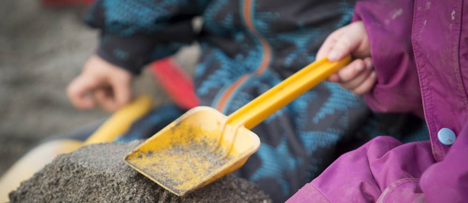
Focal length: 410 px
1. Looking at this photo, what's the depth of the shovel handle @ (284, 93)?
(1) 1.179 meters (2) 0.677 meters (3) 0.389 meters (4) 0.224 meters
3
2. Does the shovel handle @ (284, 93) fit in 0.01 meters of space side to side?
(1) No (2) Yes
1
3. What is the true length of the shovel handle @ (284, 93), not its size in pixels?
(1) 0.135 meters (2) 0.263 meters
1
